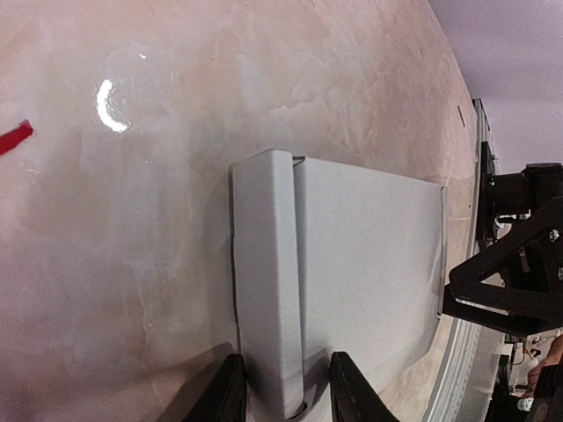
| depth to the point at (217, 172) | 10.1 centimeters |
| the point at (342, 389) depth from viewpoint | 7.3 centimeters |
| viewer distance to the point at (278, 225) | 8.1 centimeters |
| the point at (224, 130) distance to camera | 10.4 centimeters |
